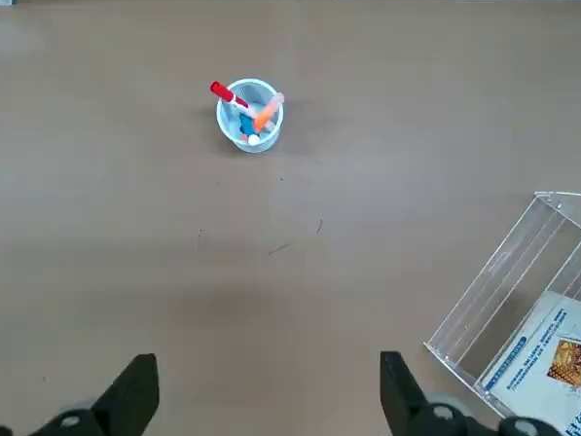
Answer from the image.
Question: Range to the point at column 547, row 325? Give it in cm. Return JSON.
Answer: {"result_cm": 50.4}

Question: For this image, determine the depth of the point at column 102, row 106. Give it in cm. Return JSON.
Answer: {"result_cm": 60.9}

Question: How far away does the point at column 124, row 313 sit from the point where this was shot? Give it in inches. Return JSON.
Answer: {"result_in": 24.4}

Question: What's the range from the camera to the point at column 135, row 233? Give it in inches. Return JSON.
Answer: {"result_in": 24.2}

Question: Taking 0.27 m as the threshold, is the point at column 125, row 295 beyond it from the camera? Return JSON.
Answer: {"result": true}

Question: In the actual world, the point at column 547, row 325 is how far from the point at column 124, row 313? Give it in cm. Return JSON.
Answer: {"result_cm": 63.5}

